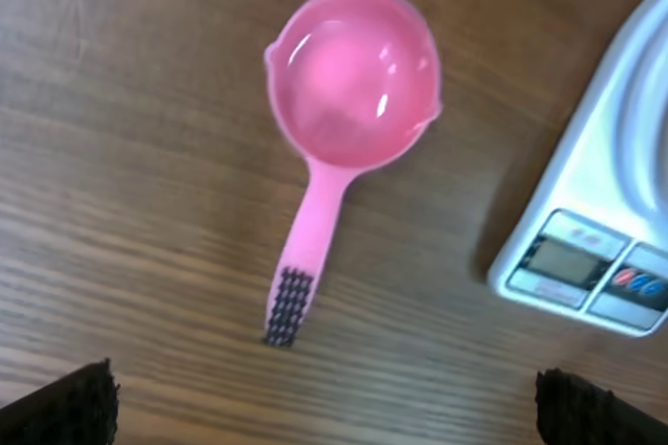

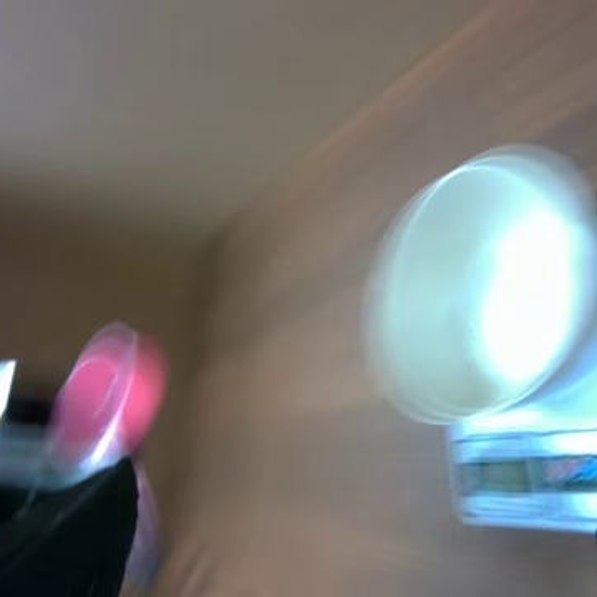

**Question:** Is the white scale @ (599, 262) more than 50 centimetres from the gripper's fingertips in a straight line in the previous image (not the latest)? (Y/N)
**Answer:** N

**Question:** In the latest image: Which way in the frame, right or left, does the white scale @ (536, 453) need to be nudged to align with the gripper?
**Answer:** Left

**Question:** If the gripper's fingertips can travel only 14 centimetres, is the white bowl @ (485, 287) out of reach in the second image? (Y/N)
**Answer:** Y

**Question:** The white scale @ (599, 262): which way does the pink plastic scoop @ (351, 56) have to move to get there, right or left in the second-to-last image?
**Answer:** Right

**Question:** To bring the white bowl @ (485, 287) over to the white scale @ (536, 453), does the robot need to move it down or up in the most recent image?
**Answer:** Down

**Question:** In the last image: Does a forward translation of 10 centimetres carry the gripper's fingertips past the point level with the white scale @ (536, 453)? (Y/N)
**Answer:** N

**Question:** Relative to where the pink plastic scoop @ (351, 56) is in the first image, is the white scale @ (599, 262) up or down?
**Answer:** Down

